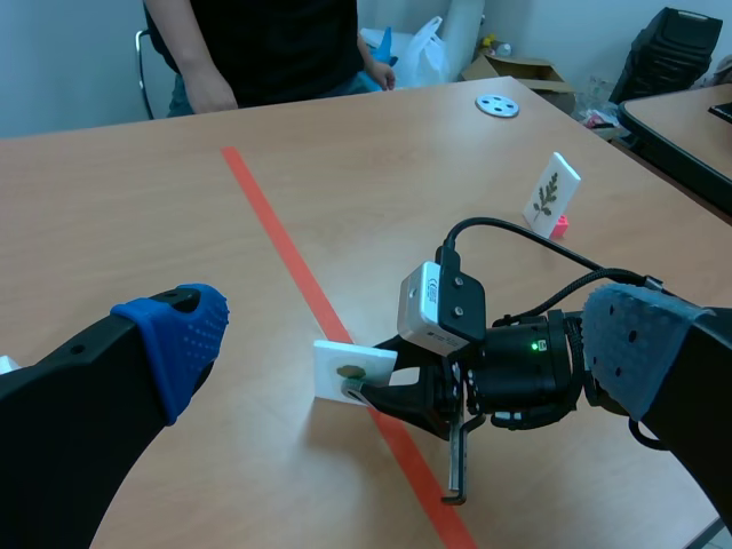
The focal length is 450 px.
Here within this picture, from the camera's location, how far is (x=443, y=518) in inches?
12.47

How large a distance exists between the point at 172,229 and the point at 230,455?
247mm

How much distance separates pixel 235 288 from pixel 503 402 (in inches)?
10.52

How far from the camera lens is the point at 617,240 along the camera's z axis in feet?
1.82

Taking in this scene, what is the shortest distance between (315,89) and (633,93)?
1907mm

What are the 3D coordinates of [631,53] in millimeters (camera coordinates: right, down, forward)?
(1213, -1068, 2060)

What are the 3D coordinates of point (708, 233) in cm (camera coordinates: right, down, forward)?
(45.4, -6.6, 59.6)

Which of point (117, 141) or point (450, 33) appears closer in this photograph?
point (117, 141)

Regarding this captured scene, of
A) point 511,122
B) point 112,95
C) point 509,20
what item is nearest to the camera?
point 511,122

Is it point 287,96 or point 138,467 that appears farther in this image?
point 287,96

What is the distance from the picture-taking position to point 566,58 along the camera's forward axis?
2.26 meters

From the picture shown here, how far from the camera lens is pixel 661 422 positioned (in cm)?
8.9

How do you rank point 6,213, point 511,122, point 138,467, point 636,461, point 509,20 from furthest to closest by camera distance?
point 509,20
point 511,122
point 6,213
point 636,461
point 138,467

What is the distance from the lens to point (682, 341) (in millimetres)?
82

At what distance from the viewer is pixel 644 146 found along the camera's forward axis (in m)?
0.82

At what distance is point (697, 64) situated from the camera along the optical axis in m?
1.93

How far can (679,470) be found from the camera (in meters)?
0.36

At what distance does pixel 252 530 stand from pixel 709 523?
0.34 m

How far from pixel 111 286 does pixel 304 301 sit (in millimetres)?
174

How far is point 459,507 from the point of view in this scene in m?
0.32

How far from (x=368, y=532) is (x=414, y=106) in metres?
0.59

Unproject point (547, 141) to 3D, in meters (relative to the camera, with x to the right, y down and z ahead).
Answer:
(0.271, -0.217, 0.683)

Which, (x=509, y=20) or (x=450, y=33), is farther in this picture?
(x=509, y=20)
